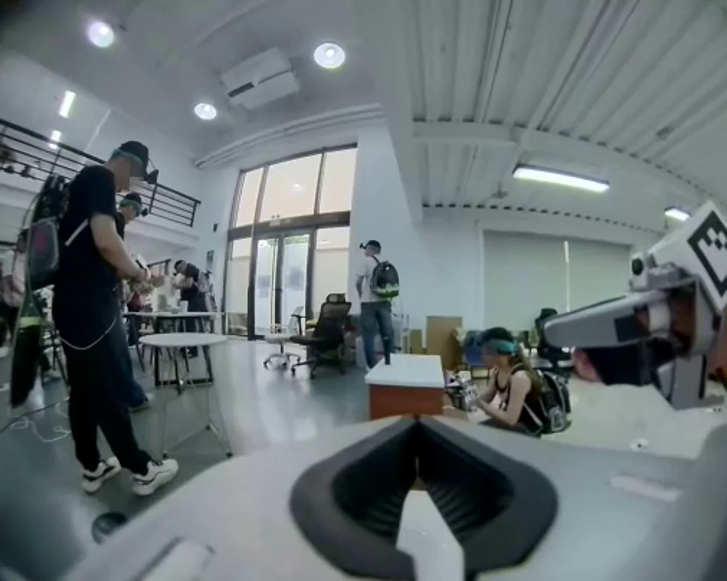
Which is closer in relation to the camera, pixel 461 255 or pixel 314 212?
pixel 461 255

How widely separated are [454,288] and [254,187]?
525.9 centimetres

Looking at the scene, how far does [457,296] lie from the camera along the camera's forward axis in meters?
3.35

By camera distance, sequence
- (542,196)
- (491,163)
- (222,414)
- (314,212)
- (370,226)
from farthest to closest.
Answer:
(314,212), (370,226), (542,196), (491,163), (222,414)

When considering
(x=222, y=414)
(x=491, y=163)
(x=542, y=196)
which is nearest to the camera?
(x=222, y=414)

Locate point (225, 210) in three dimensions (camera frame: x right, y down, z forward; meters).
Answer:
(-3.485, -2.007, 5.077)

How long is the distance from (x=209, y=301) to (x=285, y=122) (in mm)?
3827

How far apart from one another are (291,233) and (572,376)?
5890 mm

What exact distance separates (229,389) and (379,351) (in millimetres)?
1736

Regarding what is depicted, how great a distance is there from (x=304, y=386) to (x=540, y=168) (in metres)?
3.29

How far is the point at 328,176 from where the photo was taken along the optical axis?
14.736 feet

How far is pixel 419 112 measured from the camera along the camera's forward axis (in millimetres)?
1626

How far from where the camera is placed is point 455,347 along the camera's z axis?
128.22 inches

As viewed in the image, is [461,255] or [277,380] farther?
[461,255]

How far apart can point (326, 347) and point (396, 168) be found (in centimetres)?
330.1

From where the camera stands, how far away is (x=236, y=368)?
262.4cm

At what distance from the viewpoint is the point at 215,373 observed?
93.41 inches

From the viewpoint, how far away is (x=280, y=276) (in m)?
4.62

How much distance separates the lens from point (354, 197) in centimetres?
390.5

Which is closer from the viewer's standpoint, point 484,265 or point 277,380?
point 277,380

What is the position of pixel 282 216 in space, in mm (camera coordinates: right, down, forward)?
(-1795, -1632, 4725)

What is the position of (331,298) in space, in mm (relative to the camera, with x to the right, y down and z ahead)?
(-467, 113, 3227)

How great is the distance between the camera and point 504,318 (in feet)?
10.29
